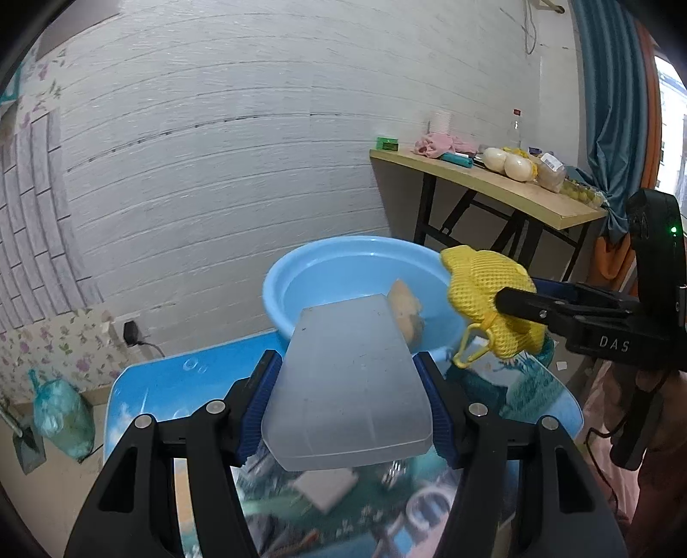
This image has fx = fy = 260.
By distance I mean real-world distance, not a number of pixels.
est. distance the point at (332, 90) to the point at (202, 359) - 70.2 cm.
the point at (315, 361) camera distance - 10.9 cm.
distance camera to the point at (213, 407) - 7.0 cm.
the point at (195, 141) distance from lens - 49.0 cm.
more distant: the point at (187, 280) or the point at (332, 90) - The point at (187, 280).
